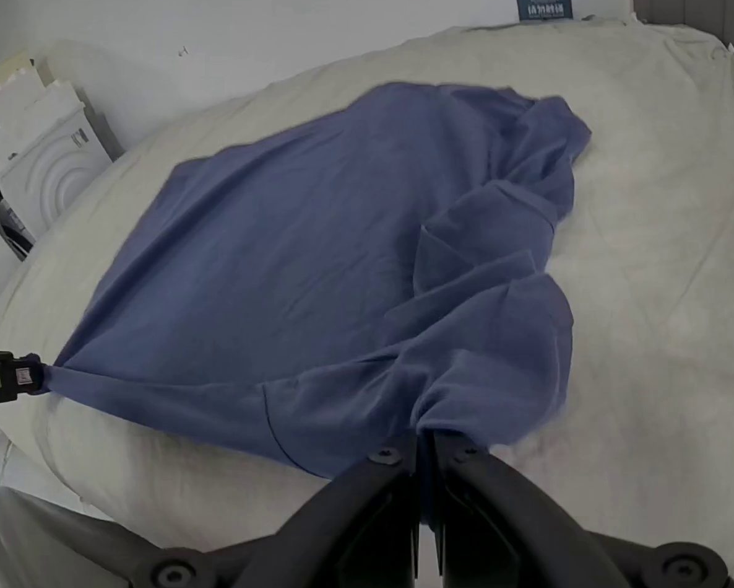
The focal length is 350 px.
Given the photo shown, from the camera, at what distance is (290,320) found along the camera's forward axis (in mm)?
245

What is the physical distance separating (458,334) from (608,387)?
0.284 feet

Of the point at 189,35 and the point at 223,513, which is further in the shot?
the point at 189,35

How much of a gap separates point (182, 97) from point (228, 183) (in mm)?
1201

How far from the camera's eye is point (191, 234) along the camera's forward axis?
37.8 cm

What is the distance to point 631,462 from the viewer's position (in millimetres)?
120

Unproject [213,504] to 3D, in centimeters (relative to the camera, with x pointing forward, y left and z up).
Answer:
(19.8, 10.8, -13.9)

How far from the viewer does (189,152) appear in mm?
681

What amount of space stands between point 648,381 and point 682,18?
2.794 ft

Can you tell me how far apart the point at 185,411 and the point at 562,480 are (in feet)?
0.731

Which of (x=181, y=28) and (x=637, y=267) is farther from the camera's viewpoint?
(x=181, y=28)

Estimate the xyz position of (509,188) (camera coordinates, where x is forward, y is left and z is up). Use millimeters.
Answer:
(210, -92, 70)

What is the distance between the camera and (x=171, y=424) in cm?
21.0

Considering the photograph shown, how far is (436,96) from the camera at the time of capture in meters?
0.340

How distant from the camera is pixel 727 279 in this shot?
0.141m

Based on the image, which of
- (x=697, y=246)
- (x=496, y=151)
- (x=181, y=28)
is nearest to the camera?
(x=697, y=246)

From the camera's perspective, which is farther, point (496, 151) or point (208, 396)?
point (496, 151)

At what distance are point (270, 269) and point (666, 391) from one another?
0.288 meters

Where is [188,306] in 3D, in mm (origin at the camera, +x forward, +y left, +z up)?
(297, 163, -12)

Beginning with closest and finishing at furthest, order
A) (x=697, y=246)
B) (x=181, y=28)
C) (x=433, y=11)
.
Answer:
(x=697, y=246)
(x=433, y=11)
(x=181, y=28)

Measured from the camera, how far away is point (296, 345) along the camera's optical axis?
0.230m

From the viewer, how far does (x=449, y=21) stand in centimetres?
85.3

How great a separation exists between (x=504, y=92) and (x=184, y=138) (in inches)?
33.84
